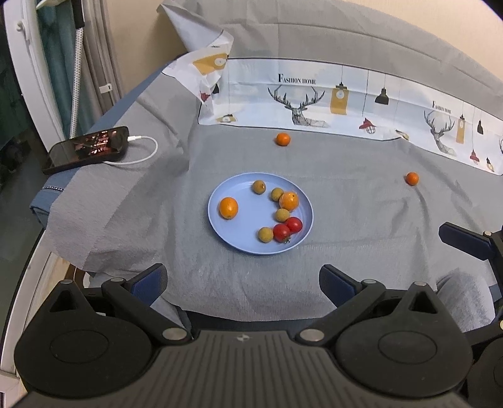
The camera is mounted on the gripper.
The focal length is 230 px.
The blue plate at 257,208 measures 19.3 cm across.
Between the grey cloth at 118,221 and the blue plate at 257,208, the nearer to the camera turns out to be the grey cloth.
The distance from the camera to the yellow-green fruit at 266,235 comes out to 39.5 cm.
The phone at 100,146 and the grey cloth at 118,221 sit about 13.2 cm from each other.
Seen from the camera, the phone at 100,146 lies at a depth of 30.4 cm.
